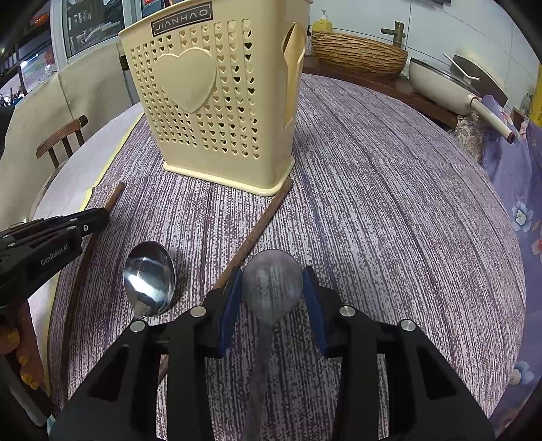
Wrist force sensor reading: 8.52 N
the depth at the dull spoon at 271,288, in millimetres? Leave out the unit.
110

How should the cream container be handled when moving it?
Grip firmly and set down gently.

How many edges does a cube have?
A cube has 12 edges.

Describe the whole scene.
A dark wood-grain surface holds spoons, brown sticks and a large cream container with a raised heart on it. Black gripper parts show at the edges, and a basket, a pan and floral fabric are visible toward the back and right.

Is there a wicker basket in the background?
Yes, there is a wicker basket near the back of the scene.

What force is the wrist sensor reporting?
The wrist sensor is reporting 8.52 N.

